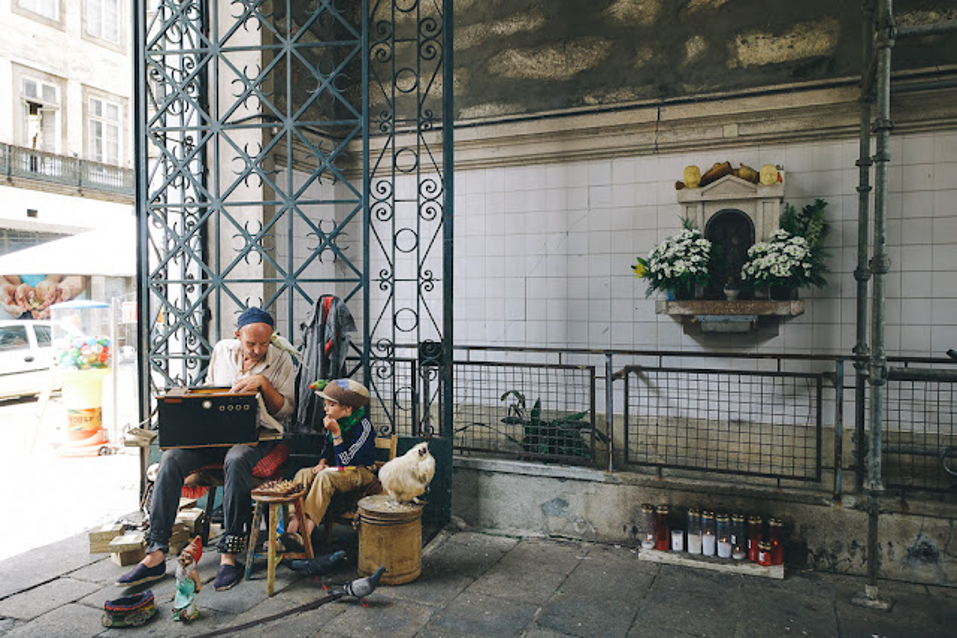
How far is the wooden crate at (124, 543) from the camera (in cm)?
428.1
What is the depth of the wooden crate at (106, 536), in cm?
436.3
